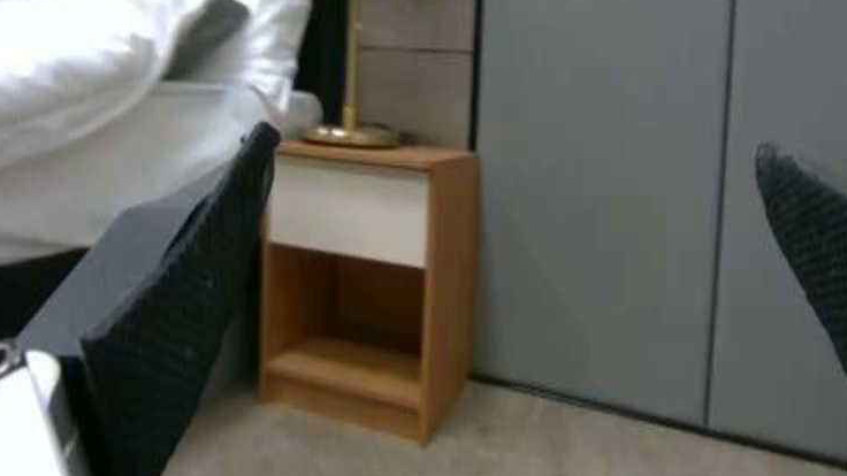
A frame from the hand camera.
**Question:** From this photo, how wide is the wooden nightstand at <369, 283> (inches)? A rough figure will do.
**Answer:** Somewhere near 18 in.

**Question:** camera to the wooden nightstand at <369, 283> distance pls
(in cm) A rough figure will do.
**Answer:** Looks like 144 cm.

